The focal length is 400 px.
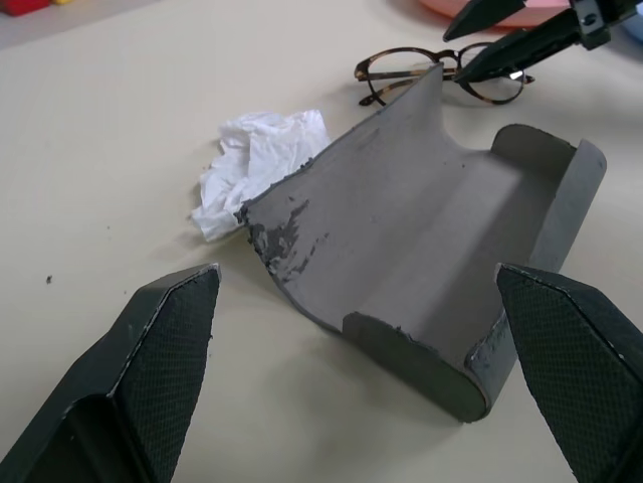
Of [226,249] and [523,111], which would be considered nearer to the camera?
[226,249]

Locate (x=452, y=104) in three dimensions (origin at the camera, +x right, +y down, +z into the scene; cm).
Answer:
(9.2, -9.8, 28.0)

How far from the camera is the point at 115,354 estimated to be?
0.062m

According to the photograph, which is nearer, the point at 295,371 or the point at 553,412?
the point at 553,412

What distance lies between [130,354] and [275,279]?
106mm

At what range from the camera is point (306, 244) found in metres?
0.177

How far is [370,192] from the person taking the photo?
0.201 metres

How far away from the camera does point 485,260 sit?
18.8 centimetres

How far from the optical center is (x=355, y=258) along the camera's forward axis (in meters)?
0.188

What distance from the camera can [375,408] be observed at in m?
0.143

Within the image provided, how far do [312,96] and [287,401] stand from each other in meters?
0.219

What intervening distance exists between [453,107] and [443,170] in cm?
7.4

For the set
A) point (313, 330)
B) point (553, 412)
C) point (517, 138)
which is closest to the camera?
point (553, 412)

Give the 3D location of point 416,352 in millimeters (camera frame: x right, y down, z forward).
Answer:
(31, 36, 131)

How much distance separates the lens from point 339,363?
0.508 ft

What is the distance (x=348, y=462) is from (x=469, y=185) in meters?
0.156

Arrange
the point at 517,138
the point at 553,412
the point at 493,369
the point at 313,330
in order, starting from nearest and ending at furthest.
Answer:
the point at 553,412 < the point at 493,369 < the point at 313,330 < the point at 517,138

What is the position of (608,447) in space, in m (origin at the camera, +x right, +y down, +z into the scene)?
(0.046, 0.033, 0.064)

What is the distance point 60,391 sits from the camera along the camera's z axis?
57 millimetres

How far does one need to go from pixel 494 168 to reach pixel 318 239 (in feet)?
0.394

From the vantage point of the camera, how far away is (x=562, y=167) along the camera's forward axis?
8.26 inches

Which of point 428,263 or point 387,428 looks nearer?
point 387,428

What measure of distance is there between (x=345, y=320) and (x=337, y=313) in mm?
20
